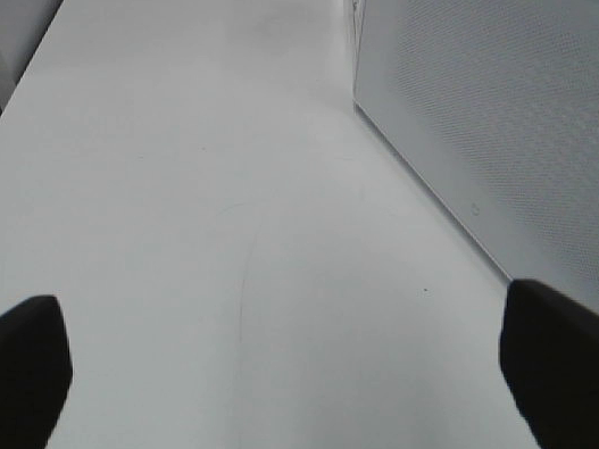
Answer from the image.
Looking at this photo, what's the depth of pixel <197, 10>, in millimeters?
It's about 673 mm away.
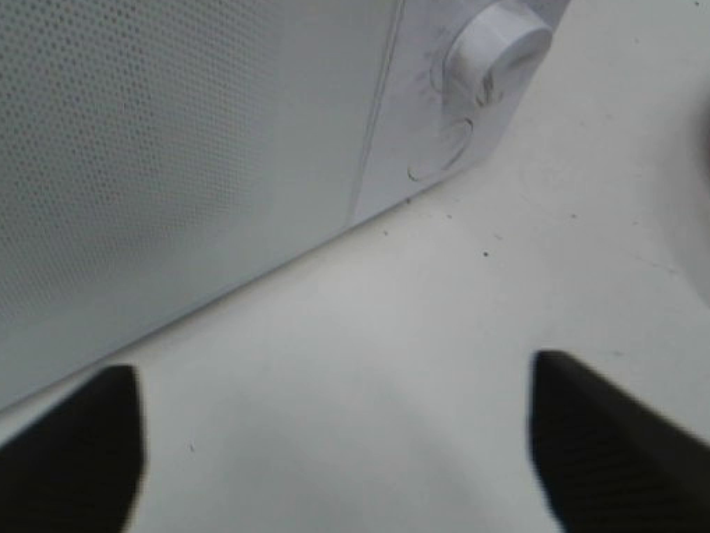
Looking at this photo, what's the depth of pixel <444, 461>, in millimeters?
It's about 284 mm away.
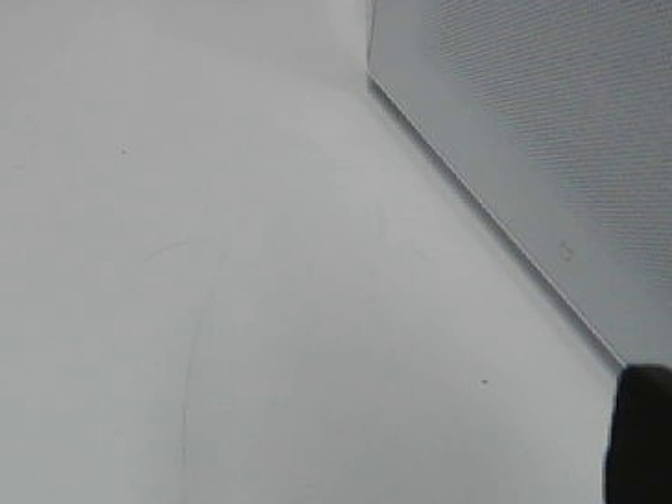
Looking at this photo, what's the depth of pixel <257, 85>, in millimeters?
It's about 564 mm away.
